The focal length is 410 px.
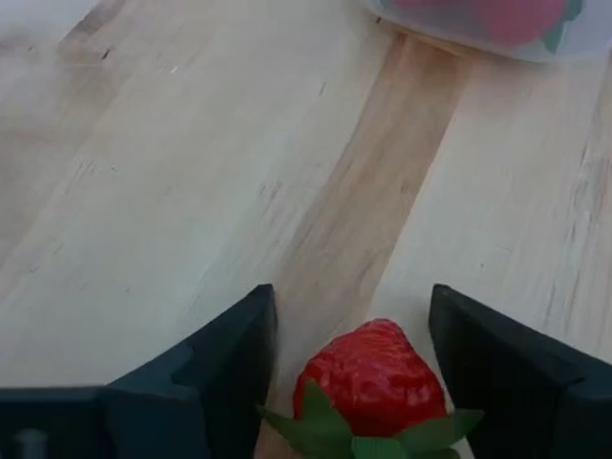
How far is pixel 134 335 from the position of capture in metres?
0.093

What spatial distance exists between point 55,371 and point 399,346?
74 mm

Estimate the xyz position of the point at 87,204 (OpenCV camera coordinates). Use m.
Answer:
(-0.054, -0.006, 0.103)

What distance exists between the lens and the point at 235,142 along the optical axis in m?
0.110

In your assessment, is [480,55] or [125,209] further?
[480,55]

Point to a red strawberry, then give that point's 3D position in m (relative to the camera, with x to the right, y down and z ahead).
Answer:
(366, 383), at (0.011, 0.028, 0.074)

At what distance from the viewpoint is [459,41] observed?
0.126 metres

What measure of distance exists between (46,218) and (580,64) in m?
0.158

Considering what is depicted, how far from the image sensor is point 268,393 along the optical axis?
9.1cm

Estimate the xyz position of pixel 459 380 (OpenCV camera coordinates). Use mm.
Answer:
(33, 32, 87)

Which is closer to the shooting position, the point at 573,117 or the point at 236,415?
the point at 236,415

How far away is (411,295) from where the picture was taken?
100 mm

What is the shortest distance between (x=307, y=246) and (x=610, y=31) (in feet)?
0.396

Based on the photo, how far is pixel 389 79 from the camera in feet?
0.393

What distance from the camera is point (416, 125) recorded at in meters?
0.115

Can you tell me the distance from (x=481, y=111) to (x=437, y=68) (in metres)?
0.018

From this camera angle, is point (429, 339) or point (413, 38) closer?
point (429, 339)

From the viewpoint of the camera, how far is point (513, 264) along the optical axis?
104mm
